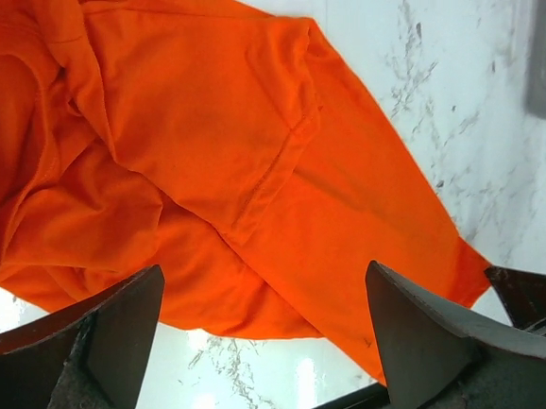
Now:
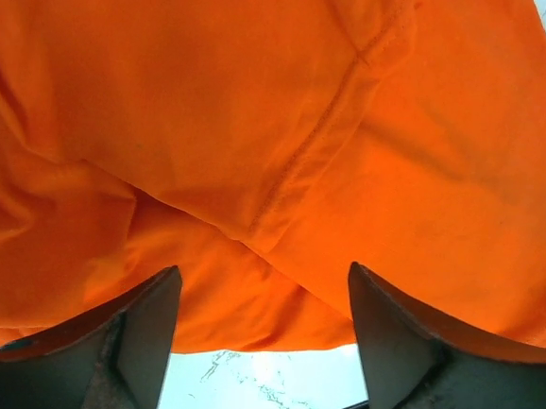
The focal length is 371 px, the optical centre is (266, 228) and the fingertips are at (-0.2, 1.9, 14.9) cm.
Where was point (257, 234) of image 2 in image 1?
[237, 230]
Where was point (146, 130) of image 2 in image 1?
[177, 160]
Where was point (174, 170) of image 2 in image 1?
[189, 184]
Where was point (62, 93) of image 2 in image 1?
[137, 134]
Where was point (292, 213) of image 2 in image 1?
[258, 219]
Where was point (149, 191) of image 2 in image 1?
[174, 197]
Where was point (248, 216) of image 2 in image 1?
[231, 218]
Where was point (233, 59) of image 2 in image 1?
[225, 126]
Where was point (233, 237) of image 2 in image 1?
[222, 231]
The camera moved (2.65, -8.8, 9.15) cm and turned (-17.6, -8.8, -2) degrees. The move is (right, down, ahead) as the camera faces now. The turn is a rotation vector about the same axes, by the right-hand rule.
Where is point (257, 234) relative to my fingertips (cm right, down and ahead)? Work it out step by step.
In image 1: (237, 230)
Lens distortion: small
Without the rotation = (237, 230) rotated by (17.6, 8.8, 2) degrees = (297, 112)
Disparity in y = 112 − 234 = -122 px
Pixels from centre = 112 − 228 = -116 px
Depth = (focal length × move down − pixels from centre × move ahead) / disparity = (371 × (-8.8) − (-116) × 9.15) / (-122) = (-3264.8 − (-1061.4)) / (-122) = -2203.4 / (-122) = 18.1 cm
Right of the camera = (x − centre x) × depth / focal length = (257 − 266) × 18.1 / 371 = -0.4 cm
Down from the camera = (y − centre y) × depth / focal length = (234 − 228) × 18.1 / 371 = 0.3 cm
From the fingertips = (right, down, depth) − fingertips = (-0.4, 0.3, 18.1) − (-0.2, 1.9, 14.9) = (-0.2, -1.6, 3.2) cm
Between the fingers? no
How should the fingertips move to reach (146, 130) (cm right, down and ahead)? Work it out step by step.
In image 1: (177, 160)
Lens distortion: small
Without the rotation = (177, 160) rotated by (17.6, 8.8, 2) degrees = (234, 32)
Disparity in y = 32 − 130 = -98 px
Pixels from centre = 32 − 228 = -196 px
Depth = (focal length × move down − pixels from centre × move ahead) / disparity = (371 × (-8.8) − (-196) × 9.15) / (-98) = (-3264.8 − (-1793.4)) / (-98) = -1471.4 / (-98) = 15.0 cm
Right of the camera = (x − centre x) × depth / focal length = (146 − 266) × 15.0 / 371 = -4.9 cm
Down from the camera = (y − centre y) × depth / focal length = (130 − 228) × 15.0 / 371 = -4.0 cm
From the fingertips = (right, down, depth) − fingertips = (-4.9, -4.0, 15.0) − (-0.2, 1.9, 14.9) = (-4.7, -5.9, 0.1) cm
Between the fingers? no
